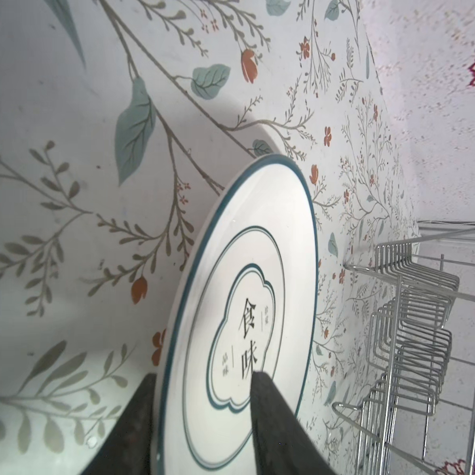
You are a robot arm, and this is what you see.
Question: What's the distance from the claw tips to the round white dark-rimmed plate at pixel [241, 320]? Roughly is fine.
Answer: 6 centimeters

